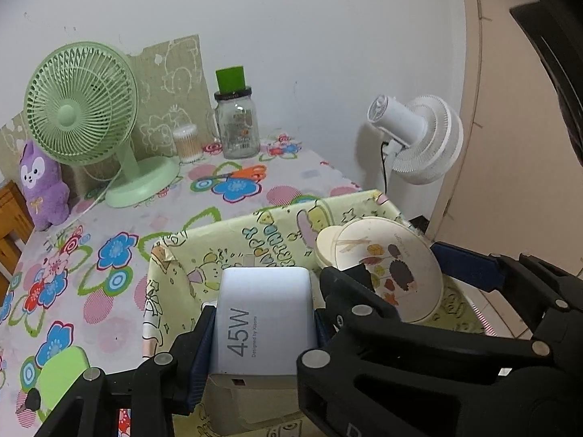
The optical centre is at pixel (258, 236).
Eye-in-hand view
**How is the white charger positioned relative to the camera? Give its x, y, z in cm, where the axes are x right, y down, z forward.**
0.0, 3.4, 9.9

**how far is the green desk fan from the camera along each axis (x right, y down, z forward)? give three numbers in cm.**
-25.0, -21.7, 22.2

